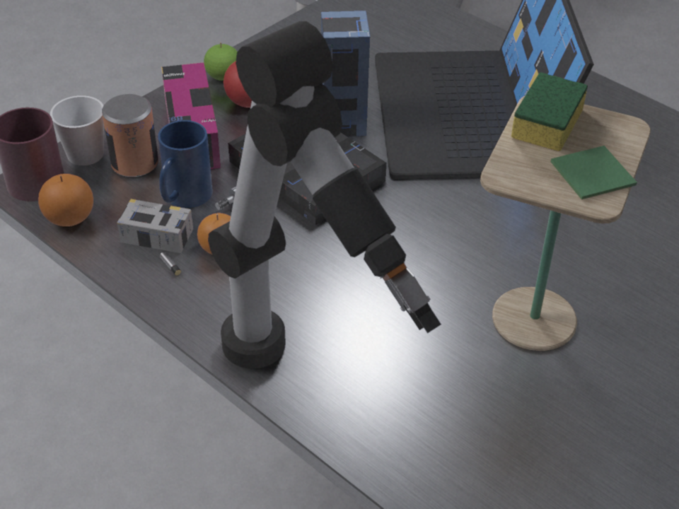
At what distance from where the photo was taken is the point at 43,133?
164.0 centimetres

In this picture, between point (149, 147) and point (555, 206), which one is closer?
point (555, 206)

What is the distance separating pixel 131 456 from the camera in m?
2.327

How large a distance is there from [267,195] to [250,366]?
300 millimetres

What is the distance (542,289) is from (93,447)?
128.4 cm

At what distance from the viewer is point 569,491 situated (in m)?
1.268

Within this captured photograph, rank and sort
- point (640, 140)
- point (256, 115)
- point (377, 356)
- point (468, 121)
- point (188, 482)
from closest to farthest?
1. point (256, 115)
2. point (640, 140)
3. point (377, 356)
4. point (468, 121)
5. point (188, 482)

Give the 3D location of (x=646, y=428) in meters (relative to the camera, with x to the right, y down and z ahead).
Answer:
(0.380, 0.216, 1.335)

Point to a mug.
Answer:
(184, 165)

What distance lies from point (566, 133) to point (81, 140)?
2.510ft

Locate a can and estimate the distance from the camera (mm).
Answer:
(130, 135), 1610 mm

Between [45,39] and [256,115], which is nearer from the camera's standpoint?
[256,115]

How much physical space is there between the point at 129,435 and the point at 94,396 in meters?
0.143

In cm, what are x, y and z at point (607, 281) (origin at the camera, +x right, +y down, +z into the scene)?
(37.8, 3.7, 151.9)

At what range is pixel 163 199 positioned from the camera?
1571mm

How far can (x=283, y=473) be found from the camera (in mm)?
2300

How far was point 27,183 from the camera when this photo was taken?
1603mm

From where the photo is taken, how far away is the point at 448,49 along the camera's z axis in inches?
76.21

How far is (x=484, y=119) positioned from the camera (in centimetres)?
176.6
